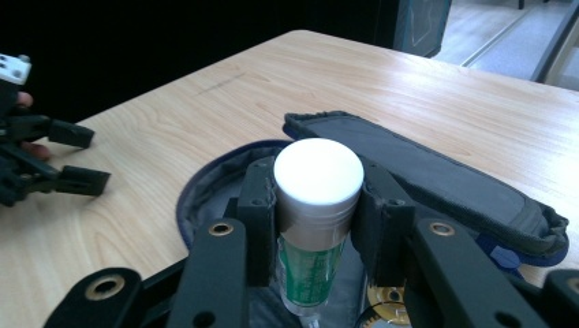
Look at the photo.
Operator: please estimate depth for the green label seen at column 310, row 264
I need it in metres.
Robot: 0.099 metres
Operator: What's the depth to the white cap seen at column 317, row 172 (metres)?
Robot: 0.087 metres
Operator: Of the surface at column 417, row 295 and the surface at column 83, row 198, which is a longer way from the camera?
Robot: the surface at column 83, row 198
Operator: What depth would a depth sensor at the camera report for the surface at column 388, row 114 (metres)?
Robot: 0.343 metres
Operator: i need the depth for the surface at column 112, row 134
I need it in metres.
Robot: 0.364 metres
